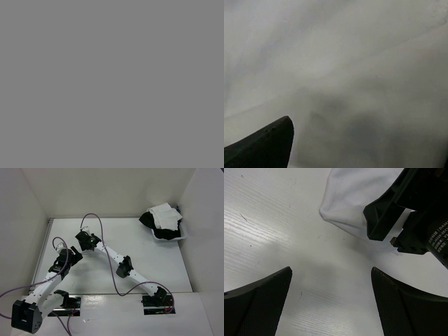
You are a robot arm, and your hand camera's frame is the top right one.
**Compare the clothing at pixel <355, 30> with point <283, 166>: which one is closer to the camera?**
point <283, 166>

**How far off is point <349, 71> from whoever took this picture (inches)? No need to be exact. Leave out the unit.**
7

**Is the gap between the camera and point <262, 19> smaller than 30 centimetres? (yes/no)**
yes

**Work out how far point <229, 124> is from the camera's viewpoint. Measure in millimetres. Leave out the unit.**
191

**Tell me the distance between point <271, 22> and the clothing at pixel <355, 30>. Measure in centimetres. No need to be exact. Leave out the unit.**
5

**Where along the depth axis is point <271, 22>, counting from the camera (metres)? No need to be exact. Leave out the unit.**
0.19

